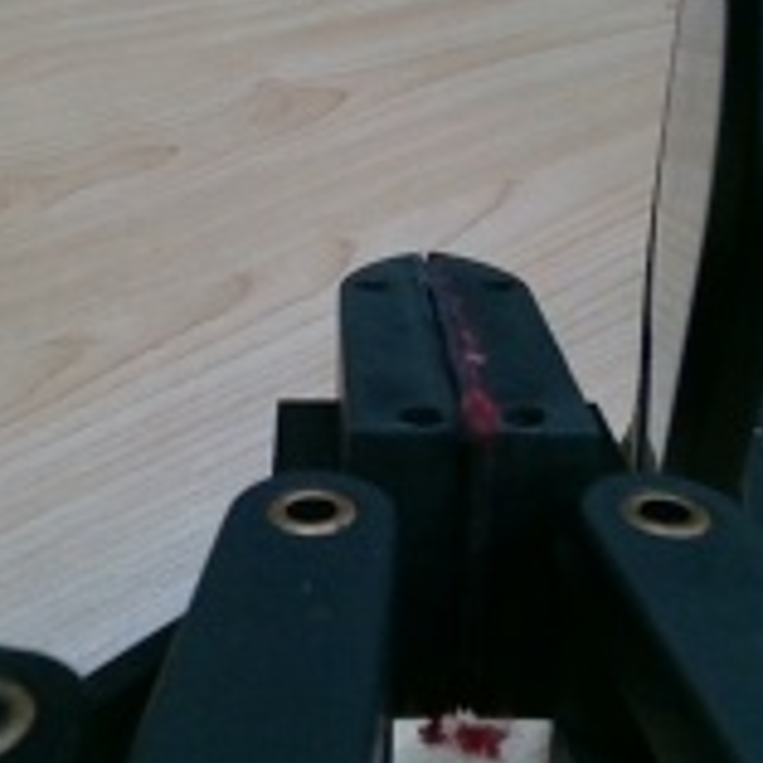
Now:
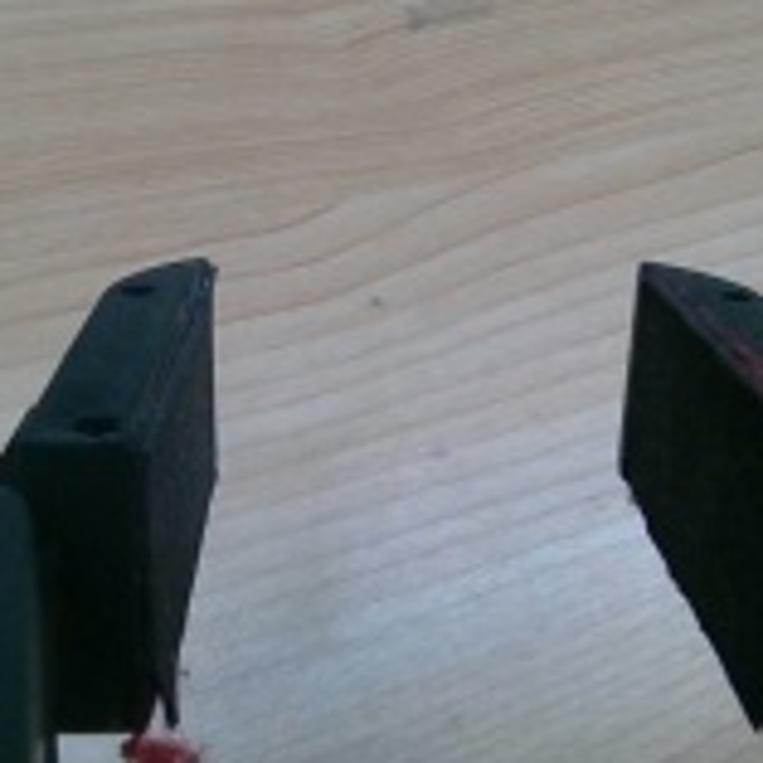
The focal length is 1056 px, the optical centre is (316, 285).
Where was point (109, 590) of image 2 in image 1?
on the gripper
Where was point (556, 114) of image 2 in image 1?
out of view
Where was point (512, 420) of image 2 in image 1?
out of view
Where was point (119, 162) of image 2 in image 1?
out of view
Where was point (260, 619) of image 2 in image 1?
out of view
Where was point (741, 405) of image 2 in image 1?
on the gripper
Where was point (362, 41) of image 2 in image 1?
out of view
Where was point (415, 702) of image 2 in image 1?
out of view
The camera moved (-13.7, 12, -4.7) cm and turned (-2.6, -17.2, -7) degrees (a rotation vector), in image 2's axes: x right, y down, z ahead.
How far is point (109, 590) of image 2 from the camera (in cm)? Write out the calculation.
Match in image 1: it moves with the camera, so can't triangulate
Estimated depth ≈ 7.5 cm
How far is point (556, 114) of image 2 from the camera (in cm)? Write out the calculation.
Match in image 1: out of view, so can't triangulate
Estimated depth ≈ 21.8 cm
